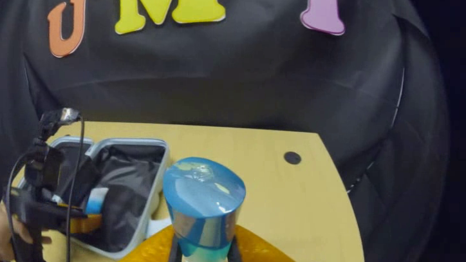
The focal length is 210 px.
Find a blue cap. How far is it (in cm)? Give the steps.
Location: (204, 188)
Edge pixels: (163, 190), (238, 212)
Apparent size = sqrt((238 - 163)**2 + (212 - 190)**2) = 78 px
Actual size ~ 3.2 cm
Distance from the camera = focal length * actual size / apparent size = 210 * 3.2 / 78 = 8.6 cm
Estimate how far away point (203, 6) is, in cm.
46.4
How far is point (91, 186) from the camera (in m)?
0.496
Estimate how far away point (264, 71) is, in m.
0.579
